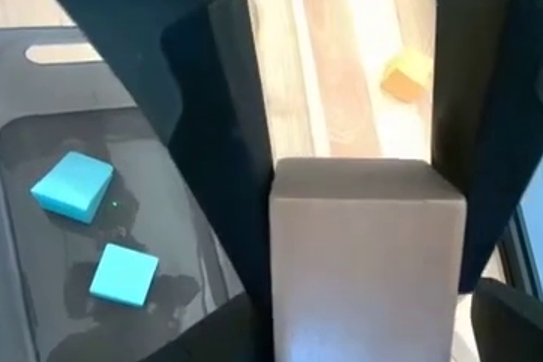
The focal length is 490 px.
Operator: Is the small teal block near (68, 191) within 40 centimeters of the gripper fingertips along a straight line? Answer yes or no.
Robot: Yes.
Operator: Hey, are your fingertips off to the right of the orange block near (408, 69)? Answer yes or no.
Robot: No.
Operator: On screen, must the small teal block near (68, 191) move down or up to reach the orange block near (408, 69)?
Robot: Up.
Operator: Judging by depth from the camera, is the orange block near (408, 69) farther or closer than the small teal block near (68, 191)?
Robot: Farther.
